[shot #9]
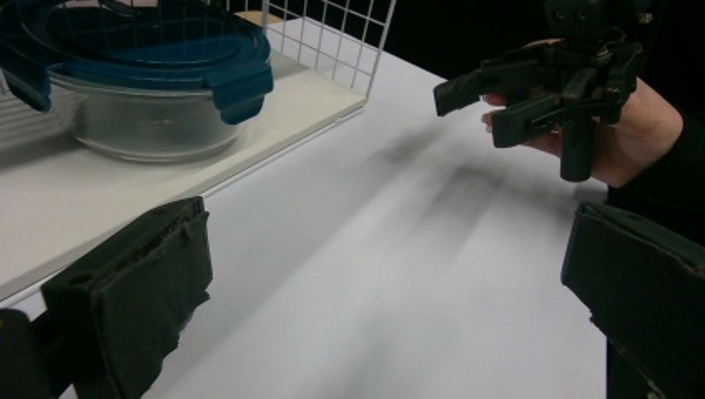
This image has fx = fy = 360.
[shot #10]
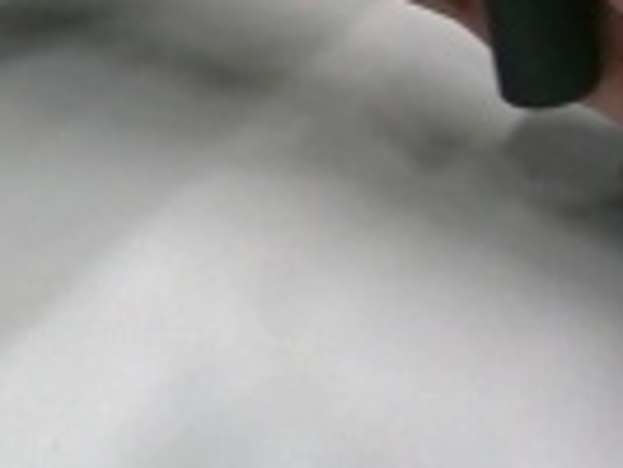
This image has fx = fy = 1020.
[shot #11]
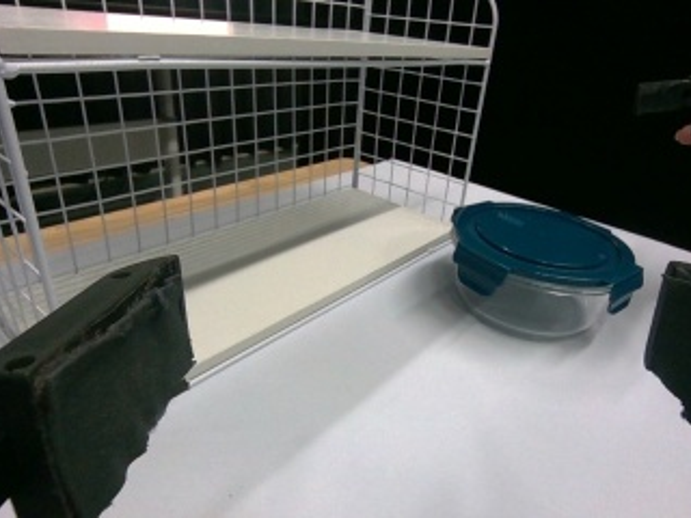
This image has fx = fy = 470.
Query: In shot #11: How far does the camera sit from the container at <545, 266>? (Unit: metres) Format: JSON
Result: {"result_m": 0.341}
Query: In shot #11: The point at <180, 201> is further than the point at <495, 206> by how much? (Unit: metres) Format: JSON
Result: {"result_m": 0.093}
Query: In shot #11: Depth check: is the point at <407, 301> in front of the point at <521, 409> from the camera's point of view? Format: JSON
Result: {"result": false}
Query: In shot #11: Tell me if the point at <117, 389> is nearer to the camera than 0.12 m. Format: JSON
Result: {"result": true}
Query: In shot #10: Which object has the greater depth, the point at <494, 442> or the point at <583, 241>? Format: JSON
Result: {"result": "point at <583, 241>"}
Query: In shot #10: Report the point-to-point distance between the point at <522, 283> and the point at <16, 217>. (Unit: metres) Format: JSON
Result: {"result_m": 0.137}
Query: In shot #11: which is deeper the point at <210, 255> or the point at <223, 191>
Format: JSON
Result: {"result": "point at <223, 191>"}
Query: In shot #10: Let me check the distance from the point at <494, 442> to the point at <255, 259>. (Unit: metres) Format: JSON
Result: {"result_m": 0.068}
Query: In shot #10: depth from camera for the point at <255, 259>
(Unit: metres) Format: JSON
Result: {"result_m": 0.253}
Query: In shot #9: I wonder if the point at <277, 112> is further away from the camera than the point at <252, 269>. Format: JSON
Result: {"result": true}
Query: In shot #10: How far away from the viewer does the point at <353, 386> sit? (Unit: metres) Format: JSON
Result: {"result_m": 0.239}
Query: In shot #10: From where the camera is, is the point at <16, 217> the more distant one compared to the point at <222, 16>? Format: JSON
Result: {"result": false}
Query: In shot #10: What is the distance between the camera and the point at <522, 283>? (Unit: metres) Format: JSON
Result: {"result_m": 0.289}
